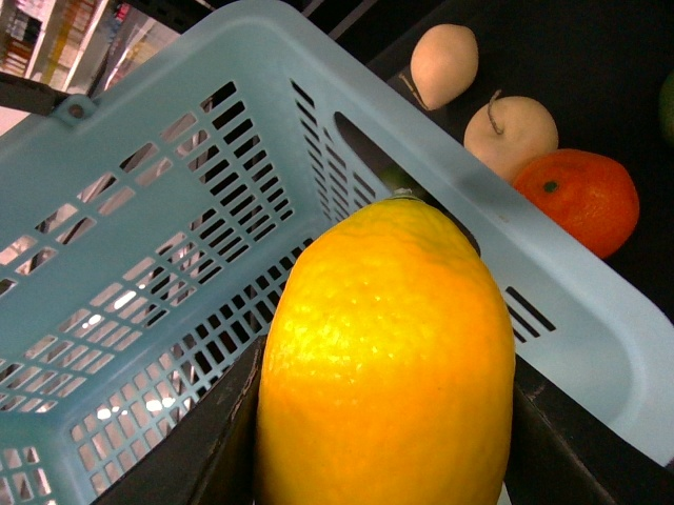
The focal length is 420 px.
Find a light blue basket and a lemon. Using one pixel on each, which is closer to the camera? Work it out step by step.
Light blue basket: pixel (158, 210), depth ≈ 26.8 cm
Lemon: pixel (389, 357), depth ≈ 6.8 cm
Depths: 6.8 < 26.8
Closer: lemon
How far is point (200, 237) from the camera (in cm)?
33.2
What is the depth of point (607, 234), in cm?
31.4
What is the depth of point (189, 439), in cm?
6.5
